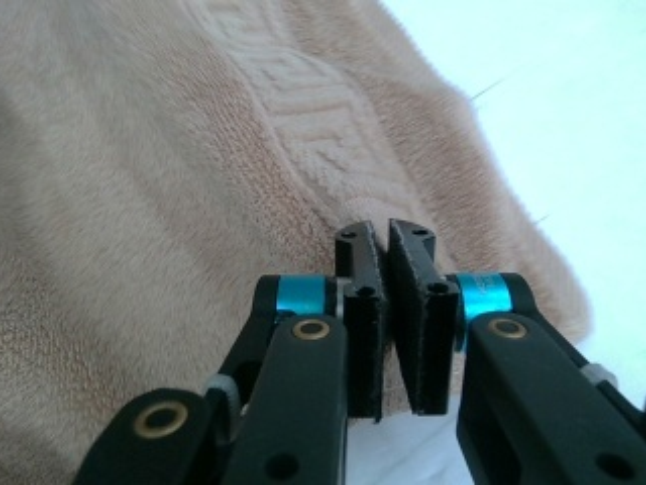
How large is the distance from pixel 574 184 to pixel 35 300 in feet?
0.665

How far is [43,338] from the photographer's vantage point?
15.0 cm

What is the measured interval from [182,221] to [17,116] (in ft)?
0.323

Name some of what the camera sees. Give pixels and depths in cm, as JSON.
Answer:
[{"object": "towel", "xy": [112, 203], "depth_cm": 17.0}]

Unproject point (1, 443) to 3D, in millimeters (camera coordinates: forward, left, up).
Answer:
(138, 100, -63)

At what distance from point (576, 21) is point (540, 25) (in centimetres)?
1.8

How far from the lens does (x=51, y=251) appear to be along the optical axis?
0.534 ft

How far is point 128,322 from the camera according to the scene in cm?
15.2

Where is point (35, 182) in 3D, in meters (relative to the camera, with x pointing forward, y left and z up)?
(0.177, 0.114, 0.024)

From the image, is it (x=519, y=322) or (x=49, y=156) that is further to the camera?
(x=49, y=156)

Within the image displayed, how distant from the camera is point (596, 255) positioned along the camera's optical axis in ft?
0.518

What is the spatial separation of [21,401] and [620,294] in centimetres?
20.5

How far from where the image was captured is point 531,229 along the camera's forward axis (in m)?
0.163

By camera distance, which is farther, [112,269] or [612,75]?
[612,75]

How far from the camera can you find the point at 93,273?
0.159m

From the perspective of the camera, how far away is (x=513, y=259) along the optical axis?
15.7cm

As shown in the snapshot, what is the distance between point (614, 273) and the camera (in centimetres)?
15.5

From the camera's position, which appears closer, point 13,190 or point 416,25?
point 13,190
